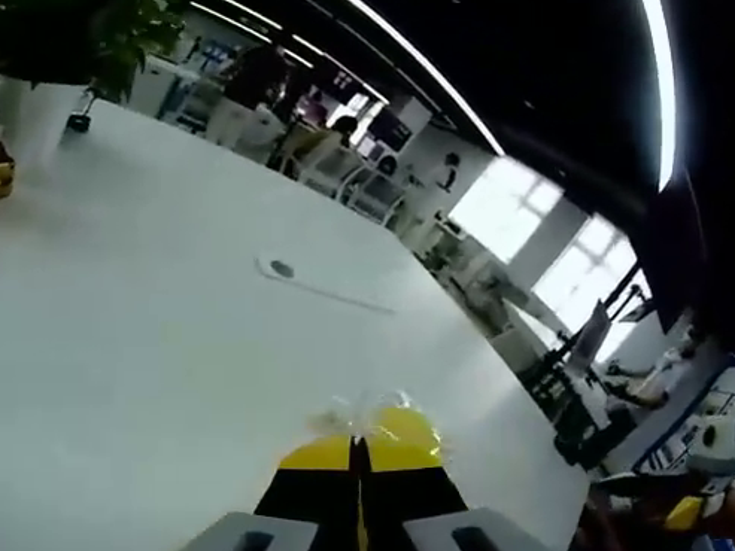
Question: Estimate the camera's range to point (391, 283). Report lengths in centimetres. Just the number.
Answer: 77.2

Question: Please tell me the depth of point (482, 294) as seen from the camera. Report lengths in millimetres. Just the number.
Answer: 4830

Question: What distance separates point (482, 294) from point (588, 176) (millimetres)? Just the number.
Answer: 2495

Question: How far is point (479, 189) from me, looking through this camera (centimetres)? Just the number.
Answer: 560.4

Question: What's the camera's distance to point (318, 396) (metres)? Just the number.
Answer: 0.310

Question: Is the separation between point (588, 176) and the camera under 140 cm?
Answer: no

